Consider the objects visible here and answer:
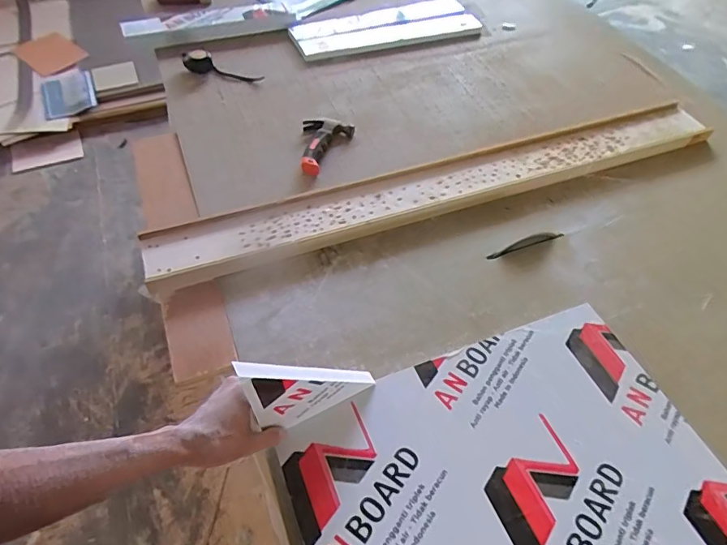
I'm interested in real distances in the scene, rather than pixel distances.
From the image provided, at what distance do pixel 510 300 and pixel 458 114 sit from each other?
1.528 ft

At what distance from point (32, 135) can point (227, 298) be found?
1.872 meters

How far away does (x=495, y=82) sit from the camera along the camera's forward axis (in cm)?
107.2

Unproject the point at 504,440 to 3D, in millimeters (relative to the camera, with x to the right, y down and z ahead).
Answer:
(175, 210, 591)

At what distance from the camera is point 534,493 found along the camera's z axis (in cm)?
55.4

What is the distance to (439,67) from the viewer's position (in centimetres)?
109.8

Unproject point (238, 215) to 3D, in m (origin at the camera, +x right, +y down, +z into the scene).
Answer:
(-0.213, -0.098, 0.814)

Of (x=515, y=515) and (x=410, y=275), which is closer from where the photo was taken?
(x=515, y=515)

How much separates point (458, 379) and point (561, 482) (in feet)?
0.548

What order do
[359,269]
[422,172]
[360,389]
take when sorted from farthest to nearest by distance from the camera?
[422,172]
[359,269]
[360,389]

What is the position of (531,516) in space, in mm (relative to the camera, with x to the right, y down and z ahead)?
(189, 275, 536)

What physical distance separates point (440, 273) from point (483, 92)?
19.79 inches

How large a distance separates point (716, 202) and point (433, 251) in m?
0.556

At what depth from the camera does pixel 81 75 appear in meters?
2.152

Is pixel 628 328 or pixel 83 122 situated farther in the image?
pixel 83 122

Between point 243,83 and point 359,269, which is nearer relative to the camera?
point 359,269

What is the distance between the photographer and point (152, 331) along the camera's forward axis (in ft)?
5.092

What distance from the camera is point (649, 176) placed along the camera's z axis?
92.5 cm

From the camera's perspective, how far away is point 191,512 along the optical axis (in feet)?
4.107

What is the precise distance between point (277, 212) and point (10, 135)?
1760 mm

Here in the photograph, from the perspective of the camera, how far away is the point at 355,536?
523 millimetres

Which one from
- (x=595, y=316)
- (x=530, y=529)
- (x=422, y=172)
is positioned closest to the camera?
(x=530, y=529)

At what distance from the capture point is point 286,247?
0.792m
